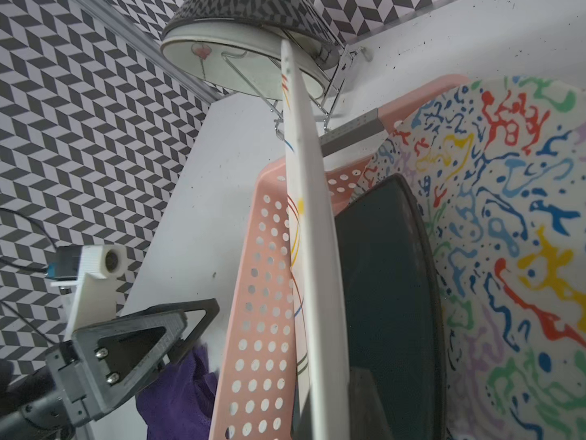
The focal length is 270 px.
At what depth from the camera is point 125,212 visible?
68.2cm

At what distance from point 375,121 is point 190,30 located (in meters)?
0.182

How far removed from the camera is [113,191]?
0.663m

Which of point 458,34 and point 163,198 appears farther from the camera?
point 163,198

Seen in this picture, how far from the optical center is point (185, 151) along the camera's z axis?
75.3 centimetres

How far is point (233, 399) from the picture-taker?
0.223 meters

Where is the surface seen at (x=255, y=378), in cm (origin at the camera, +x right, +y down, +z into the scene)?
(-3.1, 13.0, 24.0)

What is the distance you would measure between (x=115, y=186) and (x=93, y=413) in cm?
54.4

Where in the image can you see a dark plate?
(383,291)

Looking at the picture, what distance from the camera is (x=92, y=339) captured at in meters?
0.240

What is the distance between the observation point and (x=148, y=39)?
64.8cm

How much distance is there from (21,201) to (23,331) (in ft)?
0.773

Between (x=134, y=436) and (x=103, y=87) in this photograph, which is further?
(x=103, y=87)

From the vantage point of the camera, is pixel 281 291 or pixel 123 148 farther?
pixel 123 148

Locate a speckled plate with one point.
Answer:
(546, 223)

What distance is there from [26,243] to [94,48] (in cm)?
39.3

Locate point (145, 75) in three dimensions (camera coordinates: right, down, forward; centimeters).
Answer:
(-34.3, -31.9, 68.2)

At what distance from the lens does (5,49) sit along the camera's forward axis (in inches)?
21.46

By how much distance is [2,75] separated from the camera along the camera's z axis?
1.792ft
